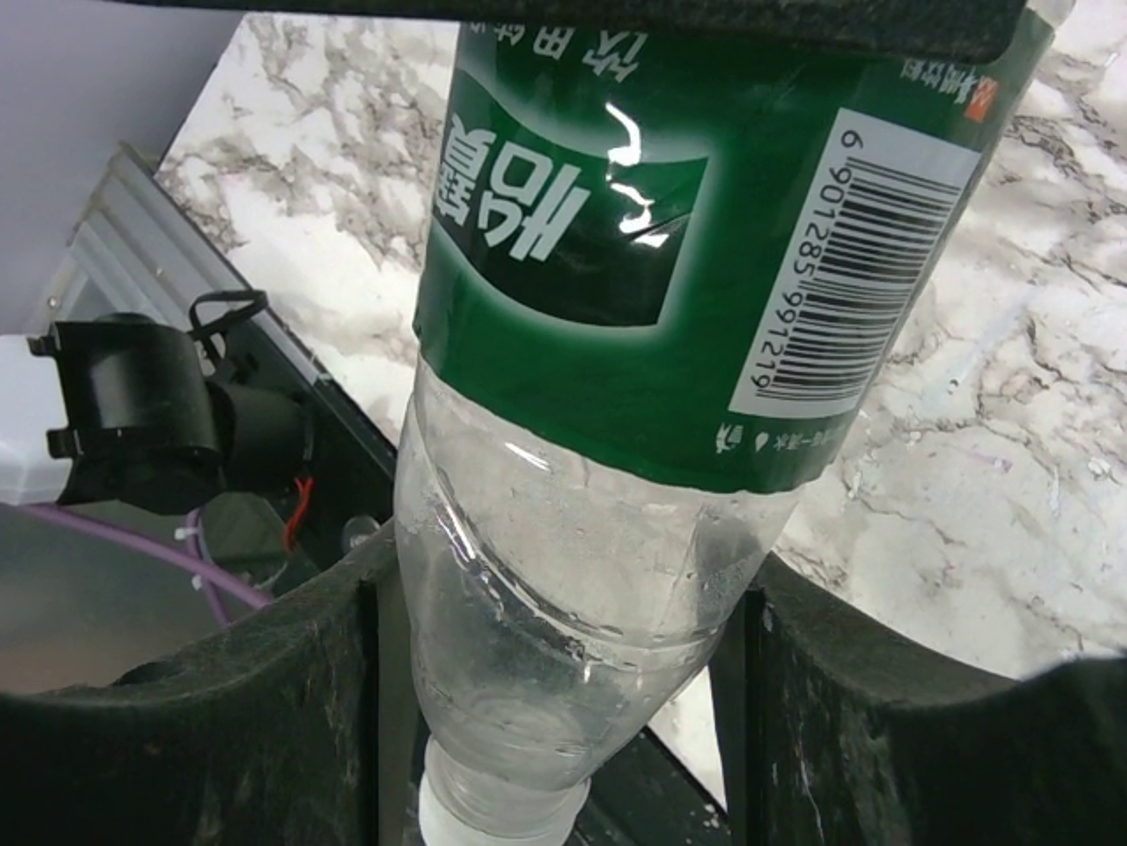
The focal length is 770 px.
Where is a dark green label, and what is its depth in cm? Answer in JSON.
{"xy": [701, 194], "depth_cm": 7.0}
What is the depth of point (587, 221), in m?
0.073
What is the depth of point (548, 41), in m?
0.070
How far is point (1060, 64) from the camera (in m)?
0.307
